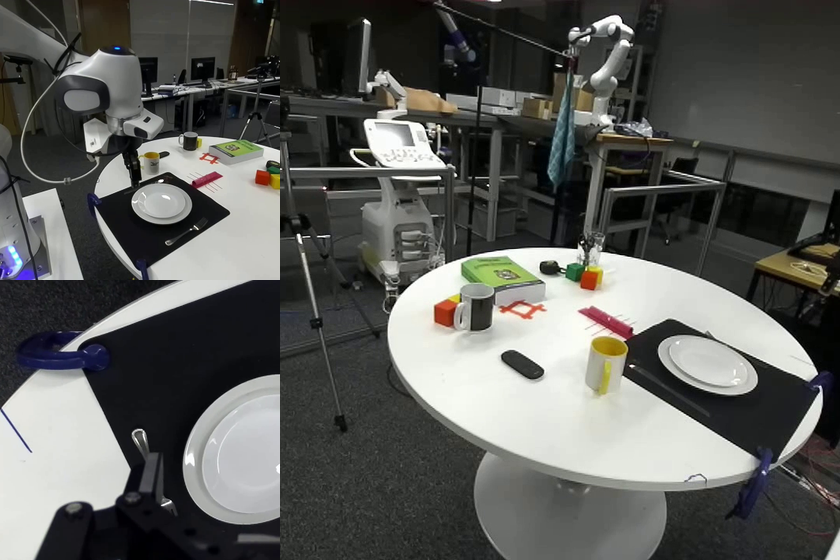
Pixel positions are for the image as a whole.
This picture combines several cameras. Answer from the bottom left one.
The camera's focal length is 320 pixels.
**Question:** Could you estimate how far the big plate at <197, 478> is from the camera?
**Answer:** 0.440 metres.

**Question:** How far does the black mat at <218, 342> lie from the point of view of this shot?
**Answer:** 0.385 metres.

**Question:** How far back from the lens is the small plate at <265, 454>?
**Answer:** 0.448 metres.

